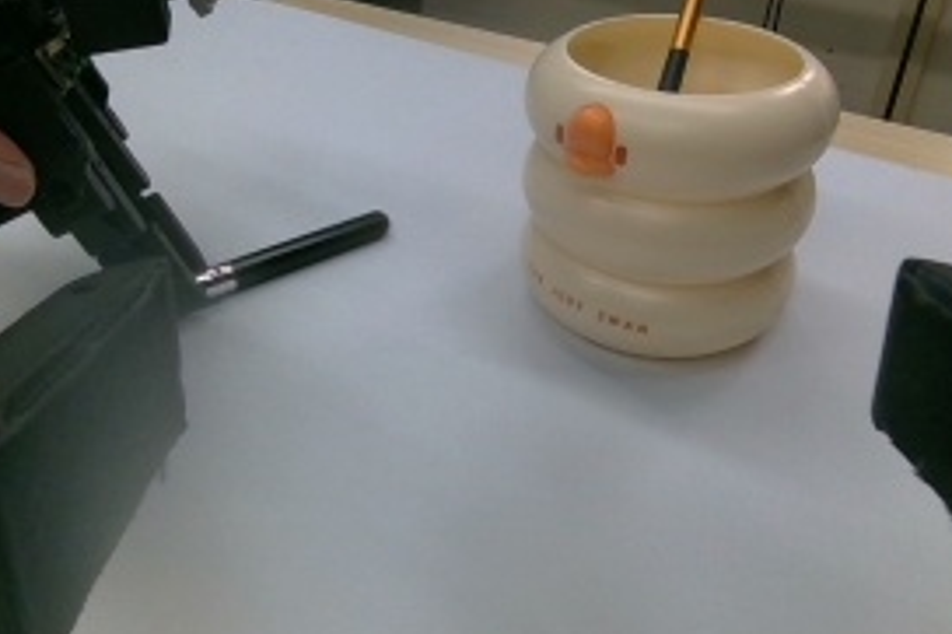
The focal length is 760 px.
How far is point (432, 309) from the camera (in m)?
0.299
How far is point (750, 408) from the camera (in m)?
0.250
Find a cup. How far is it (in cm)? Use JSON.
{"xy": [666, 173], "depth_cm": 22.4}
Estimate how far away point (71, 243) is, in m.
0.341
